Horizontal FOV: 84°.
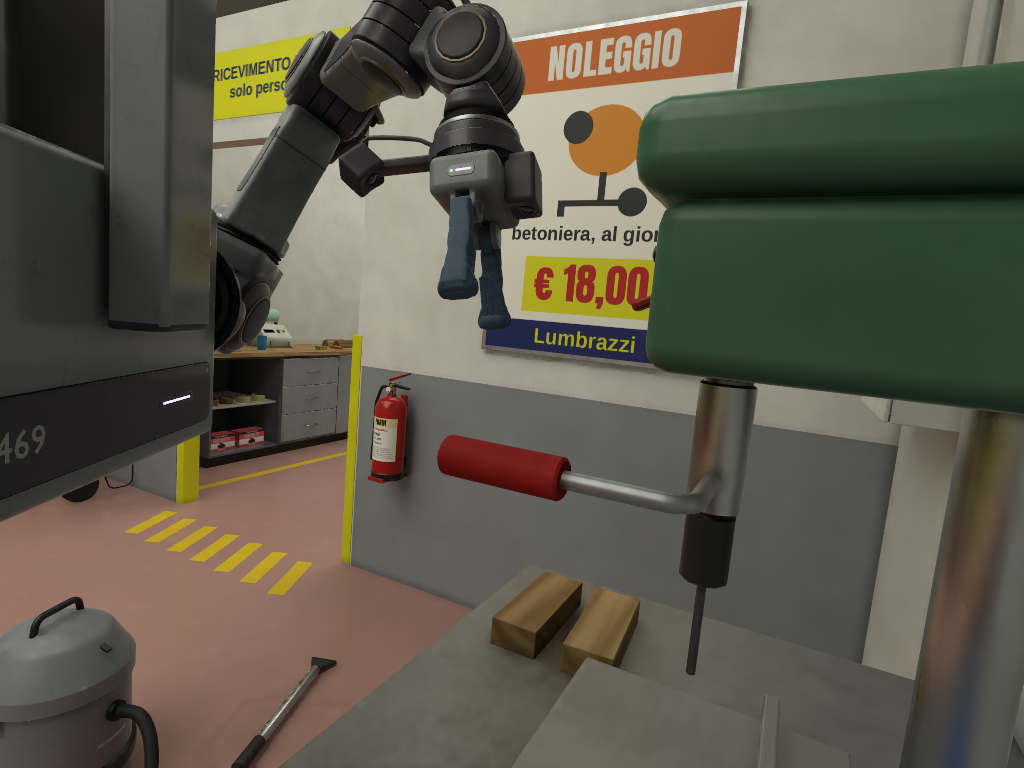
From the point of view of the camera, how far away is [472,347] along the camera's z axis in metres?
2.540

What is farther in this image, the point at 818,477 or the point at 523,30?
the point at 523,30

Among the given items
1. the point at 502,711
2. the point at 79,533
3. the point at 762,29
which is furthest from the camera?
the point at 79,533

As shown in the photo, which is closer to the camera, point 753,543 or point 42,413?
point 42,413

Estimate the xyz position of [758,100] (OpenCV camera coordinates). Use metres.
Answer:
(0.159, -0.183, 0.366)

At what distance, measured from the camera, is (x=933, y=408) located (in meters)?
1.160

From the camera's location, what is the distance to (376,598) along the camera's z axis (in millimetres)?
2644

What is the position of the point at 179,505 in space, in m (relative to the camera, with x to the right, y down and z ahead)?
(-2.098, 0.767, 3.571)

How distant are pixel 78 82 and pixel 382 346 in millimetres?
2440

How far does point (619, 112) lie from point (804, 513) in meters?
1.611

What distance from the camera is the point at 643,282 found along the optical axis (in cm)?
214.8

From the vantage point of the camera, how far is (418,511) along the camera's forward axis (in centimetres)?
273.2

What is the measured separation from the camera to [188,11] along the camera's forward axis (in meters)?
0.354

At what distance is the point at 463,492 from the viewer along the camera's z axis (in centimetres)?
260.6

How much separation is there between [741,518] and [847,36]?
1.644 meters

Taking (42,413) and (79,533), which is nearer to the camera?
(42,413)

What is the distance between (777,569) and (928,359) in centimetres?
193.1

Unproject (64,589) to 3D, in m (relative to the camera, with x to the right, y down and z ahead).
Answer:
(-1.969, 0.904, 2.489)

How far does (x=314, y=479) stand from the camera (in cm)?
432.6

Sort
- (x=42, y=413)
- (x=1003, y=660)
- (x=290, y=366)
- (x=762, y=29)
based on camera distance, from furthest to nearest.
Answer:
(x=290, y=366)
(x=762, y=29)
(x=1003, y=660)
(x=42, y=413)

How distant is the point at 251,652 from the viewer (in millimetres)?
2164

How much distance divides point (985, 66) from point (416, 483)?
2.600m

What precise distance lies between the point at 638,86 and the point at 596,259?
25.42 inches
